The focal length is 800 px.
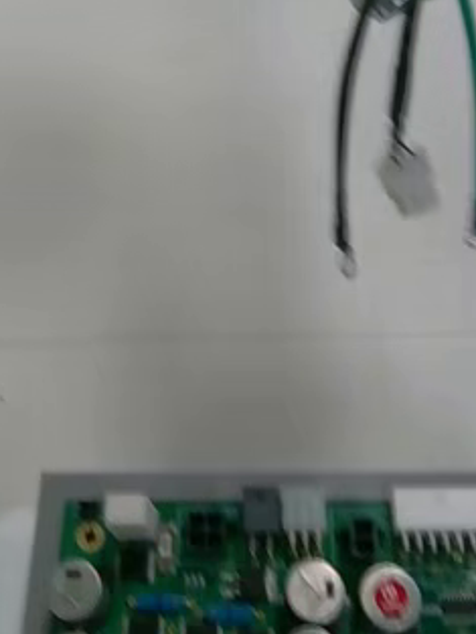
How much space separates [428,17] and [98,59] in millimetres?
253

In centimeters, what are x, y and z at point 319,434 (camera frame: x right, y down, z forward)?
(4.3, 6.4, 44.7)

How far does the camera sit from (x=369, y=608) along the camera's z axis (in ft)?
0.831

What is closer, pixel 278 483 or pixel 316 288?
pixel 278 483

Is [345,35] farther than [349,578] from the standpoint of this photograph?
Yes

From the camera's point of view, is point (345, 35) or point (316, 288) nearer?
point (316, 288)

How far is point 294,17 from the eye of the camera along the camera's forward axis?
607mm

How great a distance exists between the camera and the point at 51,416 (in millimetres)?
464

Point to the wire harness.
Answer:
(400, 61)

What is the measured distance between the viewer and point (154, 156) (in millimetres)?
551

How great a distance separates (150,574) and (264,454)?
178mm

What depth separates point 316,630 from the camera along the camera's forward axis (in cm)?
24.9

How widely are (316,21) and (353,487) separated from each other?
43.1 centimetres

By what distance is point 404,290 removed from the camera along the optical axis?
0.487m

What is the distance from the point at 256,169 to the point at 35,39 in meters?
0.229

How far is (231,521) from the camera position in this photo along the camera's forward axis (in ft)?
0.907

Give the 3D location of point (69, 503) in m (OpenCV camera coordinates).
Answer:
(-0.060, 0.066, 0.285)

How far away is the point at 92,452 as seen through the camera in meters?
0.452
